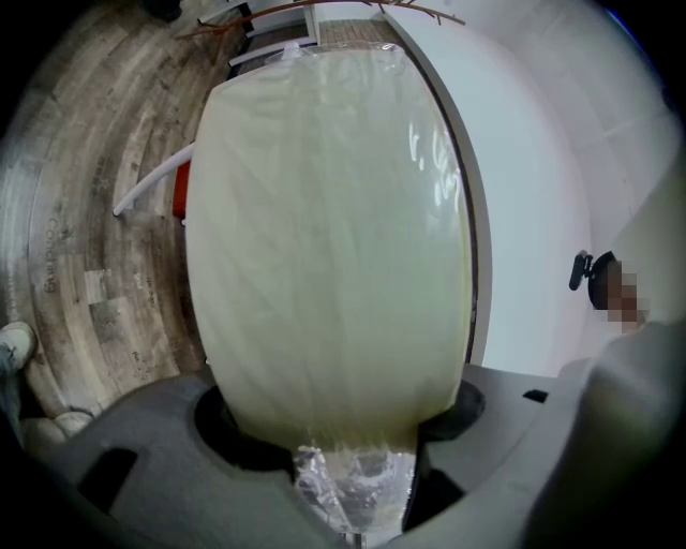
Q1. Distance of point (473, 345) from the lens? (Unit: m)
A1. Its depth is about 0.67 m.

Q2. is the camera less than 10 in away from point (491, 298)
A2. No

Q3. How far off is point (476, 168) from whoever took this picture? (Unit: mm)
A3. Looks like 549 mm.

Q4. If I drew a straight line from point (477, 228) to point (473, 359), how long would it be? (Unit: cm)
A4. I'd say 67 cm.

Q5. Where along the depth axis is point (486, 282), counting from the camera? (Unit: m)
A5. 0.60 m or so.

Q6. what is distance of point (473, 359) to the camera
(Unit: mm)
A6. Estimated at 655 mm.

